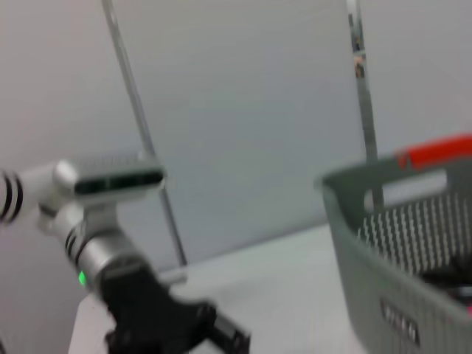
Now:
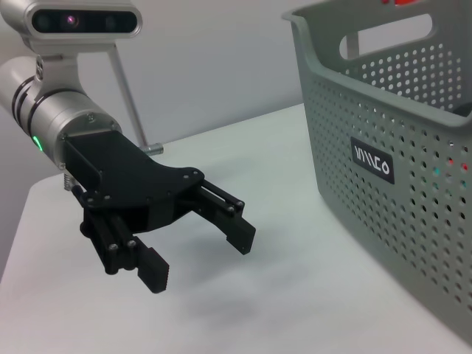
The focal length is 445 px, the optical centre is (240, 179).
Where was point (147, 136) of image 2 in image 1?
[185, 250]
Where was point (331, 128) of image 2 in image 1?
[361, 280]
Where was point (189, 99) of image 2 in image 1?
[225, 218]
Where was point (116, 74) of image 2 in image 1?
[162, 197]
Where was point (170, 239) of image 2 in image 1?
out of view
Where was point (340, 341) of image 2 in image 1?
out of view
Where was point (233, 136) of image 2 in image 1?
[265, 255]
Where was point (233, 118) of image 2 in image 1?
[265, 235]
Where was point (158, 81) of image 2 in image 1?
[198, 203]
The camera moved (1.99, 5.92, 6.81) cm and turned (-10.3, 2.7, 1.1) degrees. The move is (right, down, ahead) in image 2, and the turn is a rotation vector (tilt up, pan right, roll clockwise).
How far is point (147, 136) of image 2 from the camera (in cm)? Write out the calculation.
Same point in image 1: (185, 250)
Lens distortion: small
With the camera's turn undone = (185, 250) rotated by (10.3, -2.7, -1.1) degrees = (165, 171)
Parallax in y = 171 - 136 = 35 px
Pixels from centre = 171 - 179 = -8 px
Depth = (focal length * move down - pixels from centre * move ahead) / parallax = (445 * 5.92 - (-8) * 6.81) / 35 = (2634.4 - (-54.48)) / 35 = 2688.88 / 35 = 76.8 cm
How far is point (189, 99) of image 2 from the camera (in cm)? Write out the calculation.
Same point in image 1: (225, 218)
Lens distortion: small
With the camera's turn undone = (225, 218) rotated by (10.3, -2.7, -1.1) degrees = (204, 138)
Parallax in y = 138 - 99 = 39 px
Pixels from centre = 138 - 179 = -41 px
Depth = (focal length * move down - pixels from centre * move ahead) / parallax = (445 * 5.92 - (-41) * 6.81) / 39 = (2634.4 - (-279.21)) / 39 = 2913.61 / 39 = 74.7 cm
